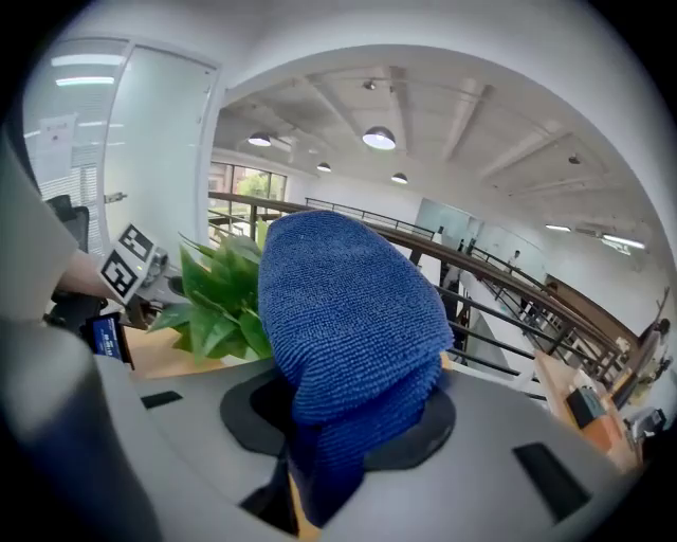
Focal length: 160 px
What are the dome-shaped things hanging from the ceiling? Lamps
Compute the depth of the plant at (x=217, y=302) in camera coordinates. 157 mm
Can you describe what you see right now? I see a blue textured cloth held up close in front of me, with a leafy green plant behind it and a railing overlooking a bright indoor space with hanging lamps.
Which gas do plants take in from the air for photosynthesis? Carbon dioxide
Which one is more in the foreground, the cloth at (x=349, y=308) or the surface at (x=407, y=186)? the cloth at (x=349, y=308)
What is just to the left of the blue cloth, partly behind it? A leafy green plant
